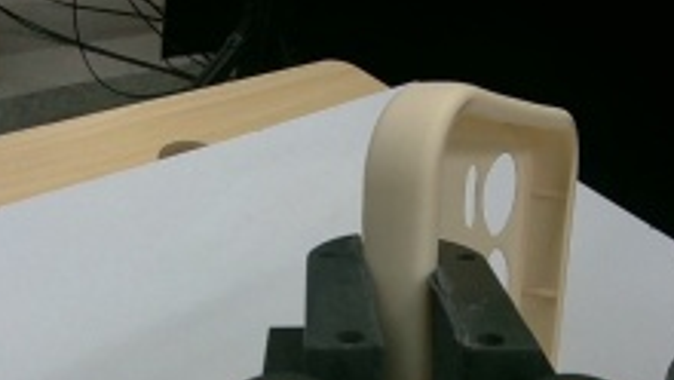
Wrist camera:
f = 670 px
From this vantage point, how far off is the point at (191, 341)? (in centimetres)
Looks like 33.1 centimetres.
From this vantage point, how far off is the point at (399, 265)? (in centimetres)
Looks like 9.6 centimetres.
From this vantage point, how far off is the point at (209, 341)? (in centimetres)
Looks like 33.4 centimetres.
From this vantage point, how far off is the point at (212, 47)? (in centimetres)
Looks like 160.9 centimetres.
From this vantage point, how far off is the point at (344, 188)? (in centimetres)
Looks like 47.0 centimetres.
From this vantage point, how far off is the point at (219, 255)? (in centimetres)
Looks like 38.8 centimetres.
